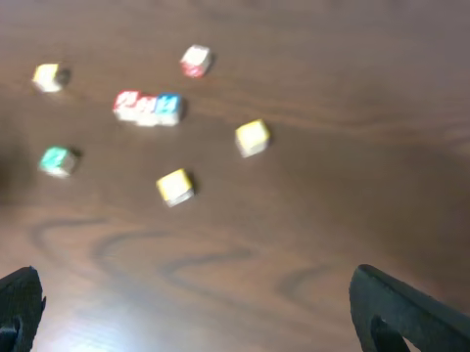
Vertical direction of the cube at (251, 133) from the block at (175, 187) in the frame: up
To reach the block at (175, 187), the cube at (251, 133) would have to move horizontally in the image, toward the left.
